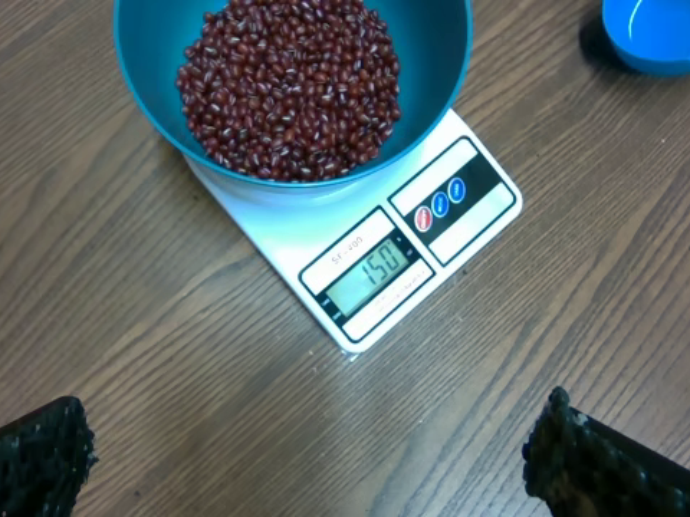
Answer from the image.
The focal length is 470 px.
Operator: aligned with the white scale at column 364, row 241 within 2.2cm? Answer yes or no.
Robot: no
Operator: For the small blue scoop at column 673, row 36, what's the left/right correction for the gripper, in cm?
Robot: right 24.6
Operator: The display at column 370, row 275: nearer than 50cm to the end effector's fingertips? Answer yes or no.
Robot: yes
